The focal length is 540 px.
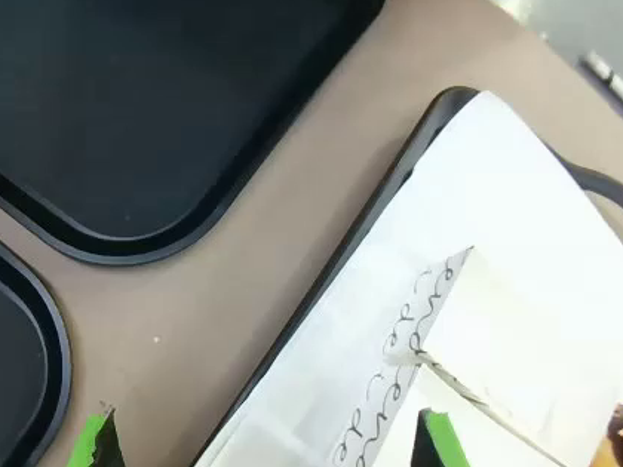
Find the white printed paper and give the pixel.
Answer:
[476,359]

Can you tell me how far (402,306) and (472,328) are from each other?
0.115 ft

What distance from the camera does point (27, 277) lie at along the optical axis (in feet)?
0.767

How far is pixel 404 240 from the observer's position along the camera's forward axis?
0.262 metres

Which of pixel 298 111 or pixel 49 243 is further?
pixel 298 111

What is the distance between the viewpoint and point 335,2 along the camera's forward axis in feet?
1.017

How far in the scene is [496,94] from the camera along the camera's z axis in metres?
0.327

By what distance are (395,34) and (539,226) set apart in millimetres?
143

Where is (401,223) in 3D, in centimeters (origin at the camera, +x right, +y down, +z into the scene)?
(4.4, -0.5, 26.3)

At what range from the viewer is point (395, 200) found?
263mm

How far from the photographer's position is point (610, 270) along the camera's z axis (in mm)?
303

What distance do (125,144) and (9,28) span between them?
0.105 meters

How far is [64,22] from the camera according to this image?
26.6 cm

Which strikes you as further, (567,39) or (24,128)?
(567,39)

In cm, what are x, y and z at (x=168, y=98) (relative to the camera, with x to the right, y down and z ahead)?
(-7.4, -7.2, 27.1)

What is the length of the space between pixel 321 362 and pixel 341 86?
6.09 inches

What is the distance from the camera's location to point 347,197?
28.5 cm
